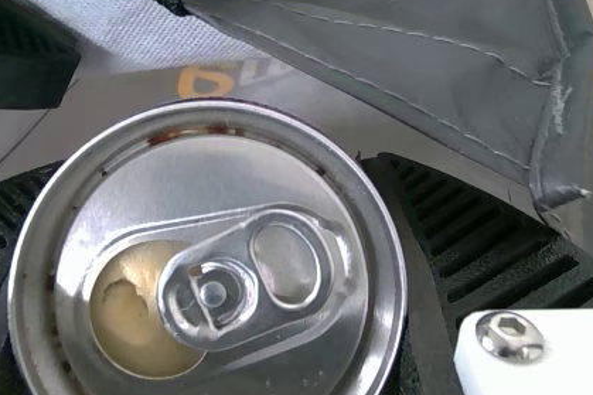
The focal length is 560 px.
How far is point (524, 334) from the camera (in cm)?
6.5
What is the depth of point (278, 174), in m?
0.08
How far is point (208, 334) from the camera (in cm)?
7.8
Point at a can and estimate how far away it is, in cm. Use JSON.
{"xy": [207, 299], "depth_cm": 7.8}
